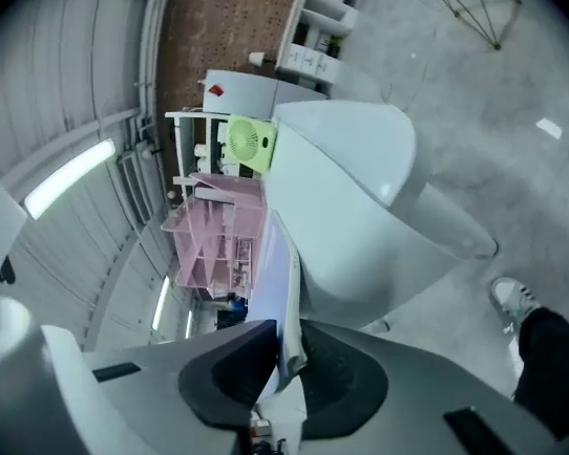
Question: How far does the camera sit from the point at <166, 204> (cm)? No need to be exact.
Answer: Roughly 303 centimetres.

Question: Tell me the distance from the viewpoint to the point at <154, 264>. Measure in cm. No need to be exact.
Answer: I'd say 303 centimetres.

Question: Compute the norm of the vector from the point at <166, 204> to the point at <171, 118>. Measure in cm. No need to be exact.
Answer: ~180 centimetres

